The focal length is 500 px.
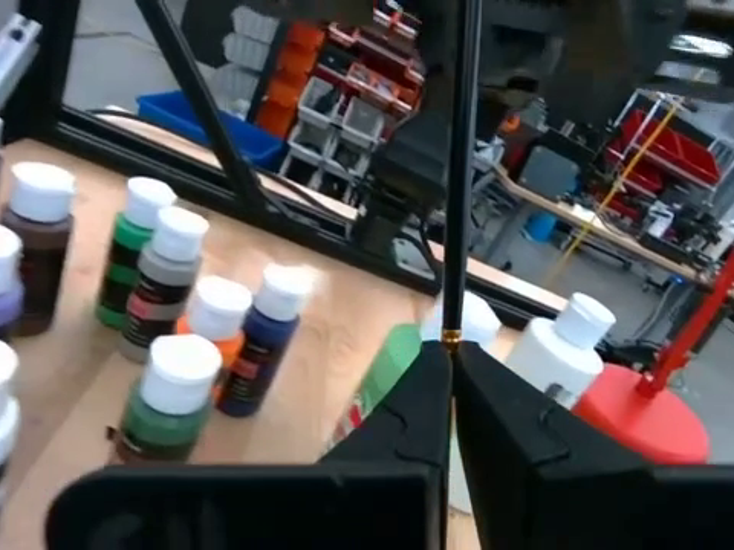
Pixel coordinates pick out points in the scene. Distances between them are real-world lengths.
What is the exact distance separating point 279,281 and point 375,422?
8.63 inches

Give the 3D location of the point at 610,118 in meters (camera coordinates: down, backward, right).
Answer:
(-1.320, -4.028, 2.055)

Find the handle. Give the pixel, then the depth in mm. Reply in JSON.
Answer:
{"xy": [451, 327], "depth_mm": 110}

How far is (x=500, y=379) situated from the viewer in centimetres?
8.3

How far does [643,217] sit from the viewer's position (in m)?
2.556

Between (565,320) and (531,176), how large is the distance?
1887 mm

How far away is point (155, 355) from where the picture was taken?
0.198 meters

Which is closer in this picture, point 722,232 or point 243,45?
point 243,45

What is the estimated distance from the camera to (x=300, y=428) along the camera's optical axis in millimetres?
332

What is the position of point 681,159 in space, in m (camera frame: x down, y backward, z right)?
(-1.002, -4.100, 2.726)

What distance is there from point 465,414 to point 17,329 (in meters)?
0.304

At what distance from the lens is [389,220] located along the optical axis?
55.8 centimetres

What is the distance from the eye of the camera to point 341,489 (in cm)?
3.5

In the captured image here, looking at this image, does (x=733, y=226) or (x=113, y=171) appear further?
(x=733, y=226)

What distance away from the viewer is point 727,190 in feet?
14.077

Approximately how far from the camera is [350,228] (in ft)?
1.937

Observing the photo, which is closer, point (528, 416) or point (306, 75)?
point (528, 416)

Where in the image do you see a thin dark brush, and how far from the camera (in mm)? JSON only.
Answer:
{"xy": [457, 170], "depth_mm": 106}

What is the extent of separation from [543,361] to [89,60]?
339.0 centimetres
